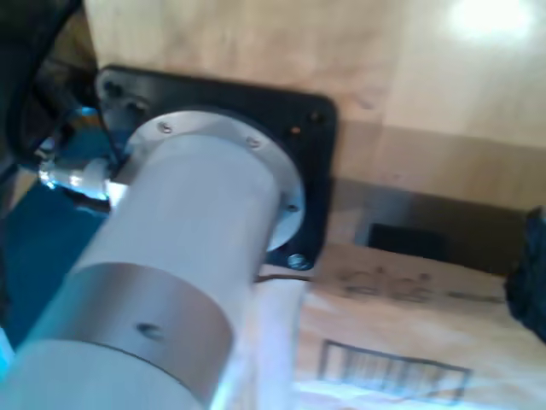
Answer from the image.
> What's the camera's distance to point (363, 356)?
274mm
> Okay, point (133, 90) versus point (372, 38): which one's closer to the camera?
Point (372, 38)
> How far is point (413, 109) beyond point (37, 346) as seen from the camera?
73mm
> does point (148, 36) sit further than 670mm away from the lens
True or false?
False
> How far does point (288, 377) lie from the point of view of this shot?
309mm
